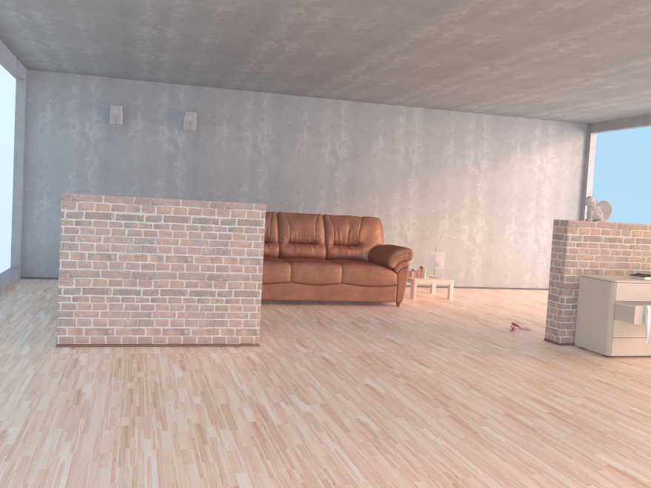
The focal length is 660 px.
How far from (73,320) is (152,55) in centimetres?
312

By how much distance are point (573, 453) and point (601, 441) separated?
0.28 m

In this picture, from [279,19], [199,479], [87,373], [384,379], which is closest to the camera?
[199,479]

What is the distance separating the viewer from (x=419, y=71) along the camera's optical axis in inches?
262

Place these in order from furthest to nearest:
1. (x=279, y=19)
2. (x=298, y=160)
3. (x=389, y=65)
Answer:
(x=298, y=160) → (x=389, y=65) → (x=279, y=19)

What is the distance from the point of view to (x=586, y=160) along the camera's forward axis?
9.74m

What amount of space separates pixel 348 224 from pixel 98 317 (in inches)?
151

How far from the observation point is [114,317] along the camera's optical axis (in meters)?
4.55

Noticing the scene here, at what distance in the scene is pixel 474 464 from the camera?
2.83 m

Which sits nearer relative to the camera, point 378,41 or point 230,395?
point 230,395

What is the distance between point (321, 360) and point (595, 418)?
5.78 ft

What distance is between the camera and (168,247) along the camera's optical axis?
462cm

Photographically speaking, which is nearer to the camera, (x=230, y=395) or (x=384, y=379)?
(x=230, y=395)

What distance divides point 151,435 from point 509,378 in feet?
8.04

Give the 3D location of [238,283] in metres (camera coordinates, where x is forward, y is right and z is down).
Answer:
(4.78, -0.64, 0.29)

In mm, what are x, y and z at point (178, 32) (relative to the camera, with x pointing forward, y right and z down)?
(5542, -1254, -1801)

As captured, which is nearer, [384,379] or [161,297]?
[384,379]

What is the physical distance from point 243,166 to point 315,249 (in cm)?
164

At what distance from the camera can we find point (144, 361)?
13.8 feet

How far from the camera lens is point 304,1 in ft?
14.8

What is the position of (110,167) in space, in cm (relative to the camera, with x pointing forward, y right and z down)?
(792, -262, -93)

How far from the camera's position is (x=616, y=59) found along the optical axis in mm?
5742

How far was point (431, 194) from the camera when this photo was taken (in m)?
9.13
